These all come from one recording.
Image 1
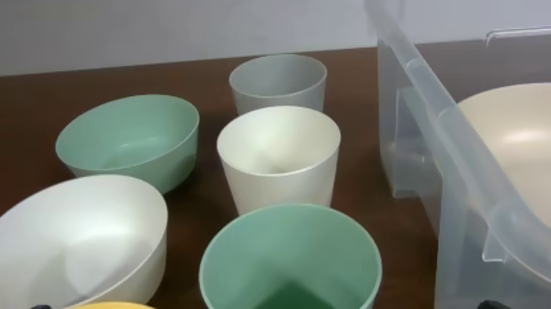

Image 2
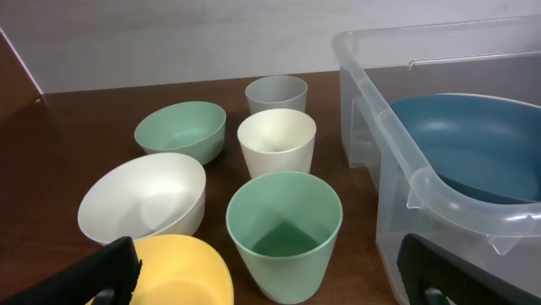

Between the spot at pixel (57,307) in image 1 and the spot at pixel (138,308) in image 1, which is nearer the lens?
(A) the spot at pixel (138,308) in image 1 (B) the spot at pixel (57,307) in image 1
A
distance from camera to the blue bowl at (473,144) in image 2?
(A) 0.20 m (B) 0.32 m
B
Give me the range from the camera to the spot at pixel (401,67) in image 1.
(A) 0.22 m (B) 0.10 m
A
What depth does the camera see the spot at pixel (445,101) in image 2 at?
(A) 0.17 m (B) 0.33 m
B
